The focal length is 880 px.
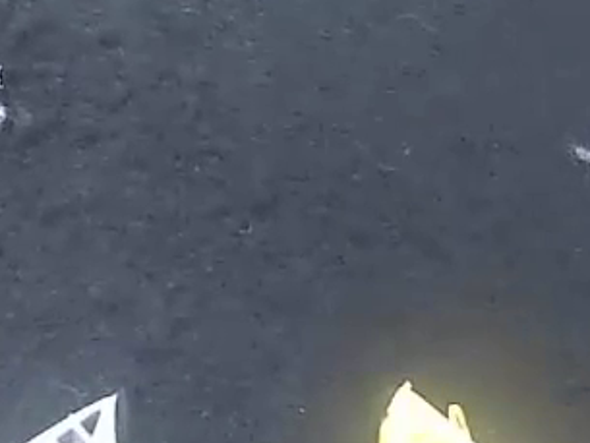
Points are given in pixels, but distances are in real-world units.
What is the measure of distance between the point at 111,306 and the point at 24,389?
0.03 meters

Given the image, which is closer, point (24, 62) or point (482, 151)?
point (24, 62)

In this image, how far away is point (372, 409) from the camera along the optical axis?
22.2cm

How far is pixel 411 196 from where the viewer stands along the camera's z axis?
10.57 inches

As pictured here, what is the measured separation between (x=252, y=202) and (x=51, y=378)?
0.08 m

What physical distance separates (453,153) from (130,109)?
102 millimetres

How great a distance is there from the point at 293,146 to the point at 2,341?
10.7cm

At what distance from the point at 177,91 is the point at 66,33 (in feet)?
0.13

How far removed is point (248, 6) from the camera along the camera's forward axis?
0.30m

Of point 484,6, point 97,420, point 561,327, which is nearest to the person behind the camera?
point 97,420

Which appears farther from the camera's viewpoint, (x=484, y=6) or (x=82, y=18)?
(x=484, y=6)

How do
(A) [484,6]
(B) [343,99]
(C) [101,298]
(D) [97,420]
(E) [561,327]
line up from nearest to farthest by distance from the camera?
(D) [97,420] < (C) [101,298] < (E) [561,327] < (B) [343,99] < (A) [484,6]

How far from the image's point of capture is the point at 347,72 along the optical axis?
293mm

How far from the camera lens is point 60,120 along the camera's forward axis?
0.25 m

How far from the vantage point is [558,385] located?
0.795 feet

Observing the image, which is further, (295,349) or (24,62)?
(24,62)

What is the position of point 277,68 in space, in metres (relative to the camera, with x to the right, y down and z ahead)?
(-0.006, -0.048, 0.285)

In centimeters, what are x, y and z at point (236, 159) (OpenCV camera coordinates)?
(-1.7, -1.8, 25.8)

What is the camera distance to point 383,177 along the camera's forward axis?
10.64 inches

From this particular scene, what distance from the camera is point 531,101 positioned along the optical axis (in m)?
0.31

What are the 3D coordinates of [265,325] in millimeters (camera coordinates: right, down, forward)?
(-7, 27, 227)

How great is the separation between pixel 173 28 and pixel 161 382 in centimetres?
12.5

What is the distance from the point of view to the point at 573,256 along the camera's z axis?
27.2 centimetres
